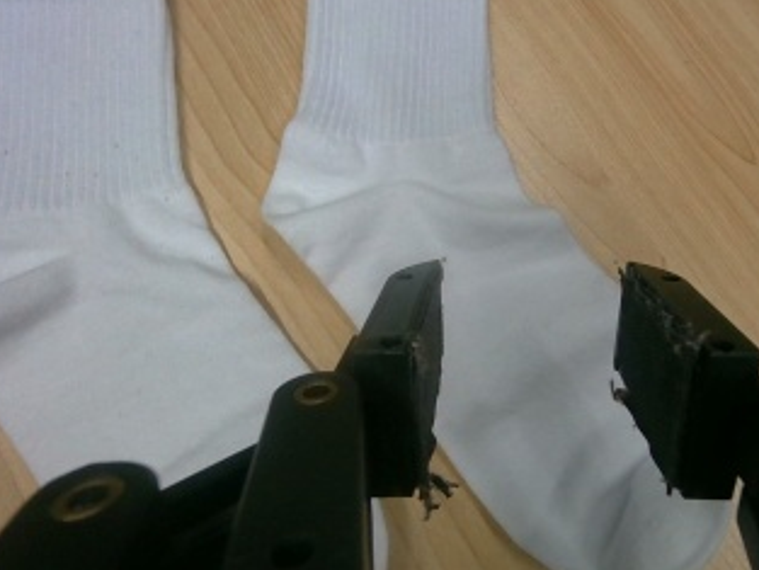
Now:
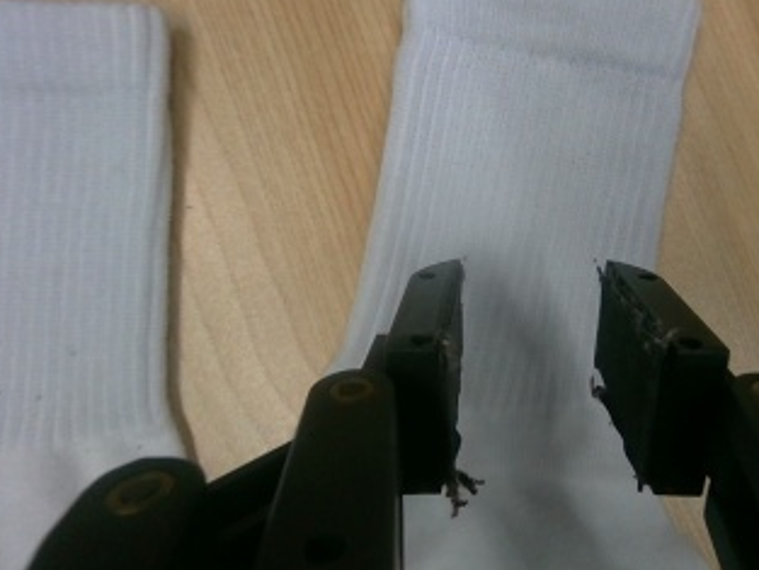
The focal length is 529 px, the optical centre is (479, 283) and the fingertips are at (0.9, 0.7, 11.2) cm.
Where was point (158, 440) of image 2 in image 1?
[180, 193]
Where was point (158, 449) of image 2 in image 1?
[179, 198]
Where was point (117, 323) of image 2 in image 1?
[144, 124]
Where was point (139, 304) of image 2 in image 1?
[158, 111]
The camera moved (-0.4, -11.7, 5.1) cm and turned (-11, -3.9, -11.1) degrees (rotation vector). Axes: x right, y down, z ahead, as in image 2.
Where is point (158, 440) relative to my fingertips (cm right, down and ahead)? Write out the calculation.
Match in image 1: (180, 193)
Lens distortion: small
Corrected for the turn = (180, 193) rotated by (11, 3.9, 11.1) degrees = (242, 34)
Disparity in y = 34 − 440 = -406 px
Pixels from centre = 34 − 283 = -249 px
Depth = (focal length × move down − pixels from centre × move ahead) / disparity = (529 × (-11.7) − (-249) × 5.1) / (-406) = (-6189.3 − (-1269.9)) / (-406) = -4919.4 / (-406) = 12.1 cm
Right of the camera = (x − centre x) × depth / focal length = (158 − 479) × 12.1 / 529 = -7.3 cm
Down from the camera = (y − centre y) × depth / focal length = (440 − 283) × 12.1 / 529 = 3.6 cm
From the fingertips = (right, down, depth) − fingertips = (-7.3, 3.6, 12.1) − (0.9, 0.7, 11.2) = (-8.2, 2.9, 0.9) cm
Would closing now pinch that exact spot? no
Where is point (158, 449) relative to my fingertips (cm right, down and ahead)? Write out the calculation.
Match in image 1: (179, 198)
Lens distortion: small
Corrected for the turn = (179, 198) rotated by (11, 3.9, 11.1) degrees = (240, 39)
Disparity in y = 39 − 449 = -410 px
Pixels from centre = 39 − 283 = -244 px
Depth = (focal length × move down − pixels from centre × move ahead) / disparity = (529 × (-11.7) − (-244) × 5.1) / (-410) = (-6189.3 − (-1244.4)) / (-410) = -4944.9 / (-410) = 12.1 cm
Right of the camera = (x − centre x) × depth / focal length = (158 − 479) × 12.1 / 529 = -7.3 cm
Down from the camera = (y − centre y) × depth / focal length = (449 − 283) × 12.1 / 529 = 3.8 cm
From the fingertips = (right, down, depth) − fingertips = (-7.3, 3.8, 12.1) − (0.9, 0.7, 11.2) = (-8.2, 3.1, 0.9) cm
Would closing now pinch that exact spot? no
